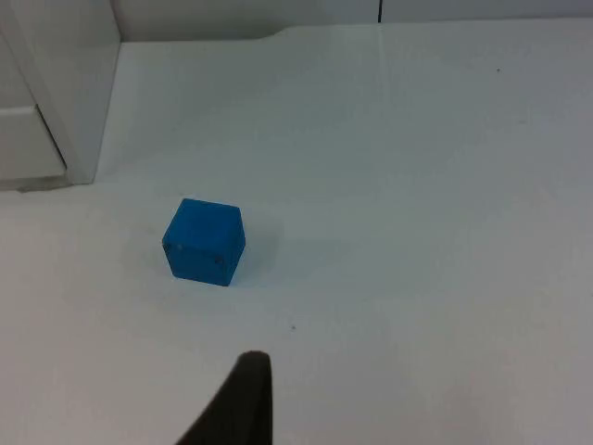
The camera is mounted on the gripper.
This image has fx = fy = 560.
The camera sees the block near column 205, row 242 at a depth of 44.0 cm.
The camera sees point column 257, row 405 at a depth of 9.2 cm.
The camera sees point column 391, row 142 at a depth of 57.7 cm.
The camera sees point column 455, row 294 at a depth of 46.2 cm.
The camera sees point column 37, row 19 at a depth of 44.8 cm.
